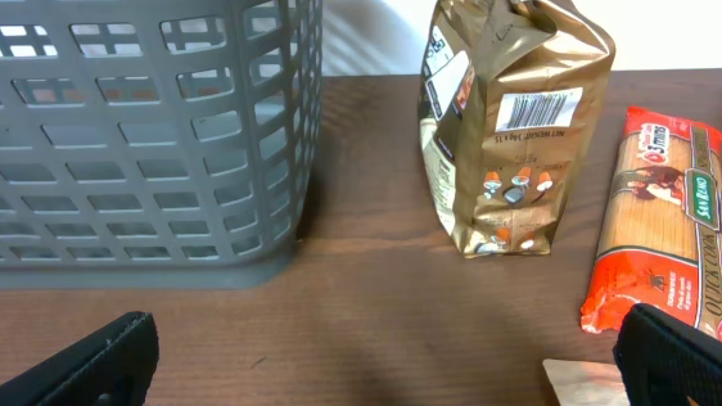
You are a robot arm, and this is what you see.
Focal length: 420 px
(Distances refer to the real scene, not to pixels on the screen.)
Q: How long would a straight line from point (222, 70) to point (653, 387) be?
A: I get 18.7 centimeters.
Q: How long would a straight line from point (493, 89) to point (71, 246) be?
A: I get 27.2 centimeters.
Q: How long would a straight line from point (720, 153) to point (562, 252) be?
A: I get 25.2 centimeters.
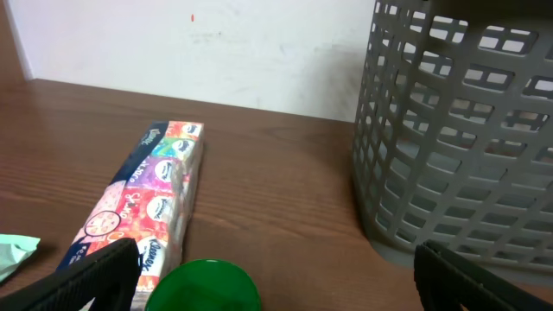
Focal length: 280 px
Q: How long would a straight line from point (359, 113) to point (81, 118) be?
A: I get 47.0 centimeters.
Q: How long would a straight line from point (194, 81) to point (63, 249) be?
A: I get 41.0 centimeters.
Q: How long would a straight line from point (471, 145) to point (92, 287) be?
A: I get 23.2 centimeters.
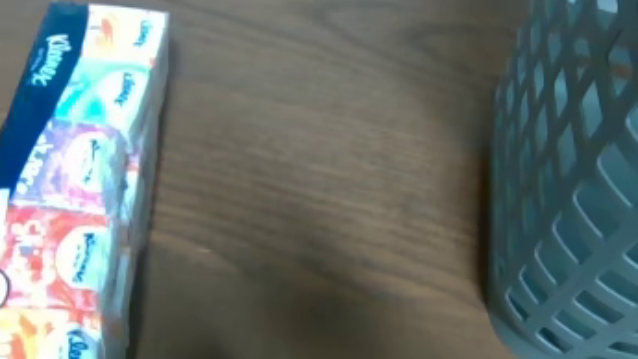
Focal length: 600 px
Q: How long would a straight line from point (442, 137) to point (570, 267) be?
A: I get 20.1 centimeters.
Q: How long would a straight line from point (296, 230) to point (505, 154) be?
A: I get 13.3 centimeters.
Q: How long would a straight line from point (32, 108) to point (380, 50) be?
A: I get 26.9 centimeters.
